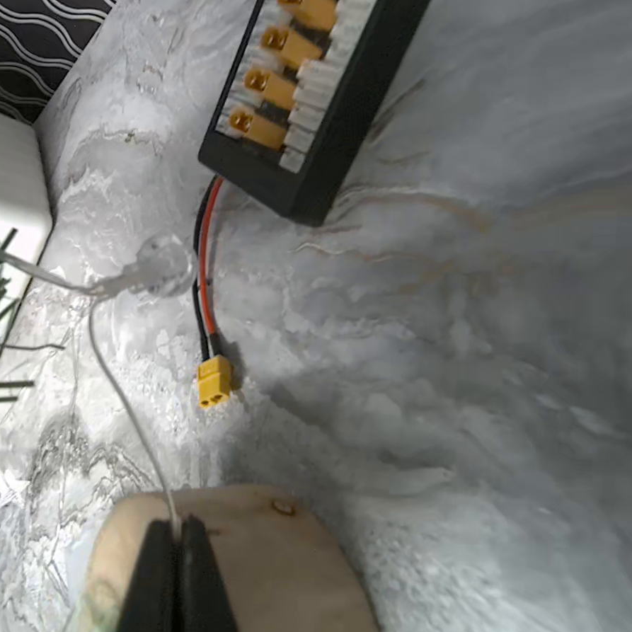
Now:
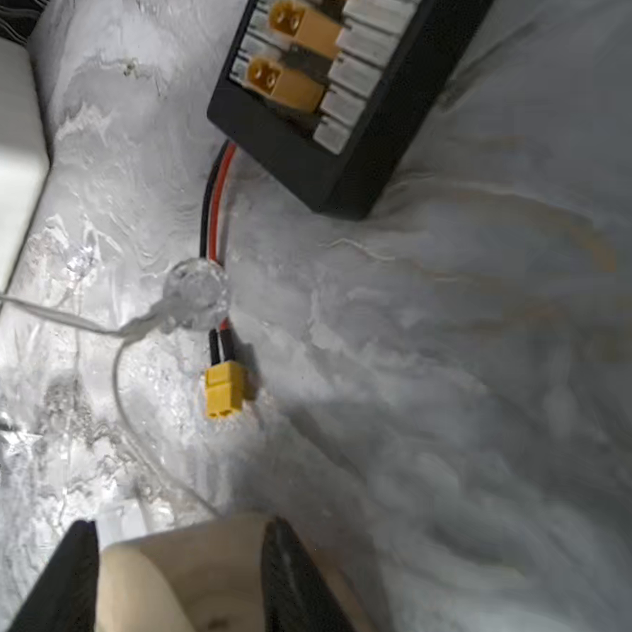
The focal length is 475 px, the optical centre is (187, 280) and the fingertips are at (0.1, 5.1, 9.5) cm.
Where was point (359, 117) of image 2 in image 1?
[310, 145]
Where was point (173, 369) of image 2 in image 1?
[167, 379]
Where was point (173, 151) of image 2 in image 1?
[167, 197]
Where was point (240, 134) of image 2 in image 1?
[225, 169]
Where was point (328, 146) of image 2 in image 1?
[290, 168]
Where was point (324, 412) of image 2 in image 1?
[297, 383]
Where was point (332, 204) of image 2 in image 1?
[297, 211]
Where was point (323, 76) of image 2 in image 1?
[284, 120]
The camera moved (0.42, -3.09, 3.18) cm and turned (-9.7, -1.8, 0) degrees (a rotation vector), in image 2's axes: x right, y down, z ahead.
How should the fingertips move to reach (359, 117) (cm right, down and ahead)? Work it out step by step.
Match in image 1: (310, 145)
Lens distortion: small
Without the rotation = (310, 145) rotated by (9.7, 1.8, 0) degrees = (335, 51)
Disparity in y = 51 − 117 = -66 px
Pixels from centre = 51 − 280 = -229 px
Depth = (focal length × move down − pixels from centre × move ahead) ÷ disparity = (475 × (-3.09) − (-229) × 3.18) ÷ (-66) = (-1467.75 − (-728.22)) ÷ (-66) = -739.53 ÷ (-66) = 11.2 cm
Right of the camera ≈ 4.1 cm
Down from the camera ≈ -3.6 cm
Offset = (right, down, depth) − fingertips = (4.1, -3.6, 11.2) − (0.1, 5.1, 9.5) = (4.0, -8.7, 1.7) cm
If I closed now, would that point be between the fingertips? no
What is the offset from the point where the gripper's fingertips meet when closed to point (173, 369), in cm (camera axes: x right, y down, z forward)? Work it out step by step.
Match in image 1: (167, 379)
Lens distortion: small
Without the rotation = (167, 379) rotated by (9.7, 1.8, 0) degrees = (182, 297)
Disparity in y = 297 − 369 = -72 px
Pixels from centre = 297 − 280 = 17 px
Depth = (focal length × move down − pixels from centre × move ahead) ÷ disparity = (475 × (-3.09) − 17 × 3.18) ÷ (-72) = (-1467.75 − 54.06) ÷ (-72) = -1521.81 ÷ (-72) = 21.1 cm
Right of the camera ≈ -0.6 cm
Down from the camera ≈ 3.7 cm
Offset = (right, down, depth) − fingertips = (-0.6, 3.7, 21.1) − (0.1, 5.1, 9.5) = (-0.7, -1.4, 11.6) cm
If I closed now, would that point be between the fingertips? no
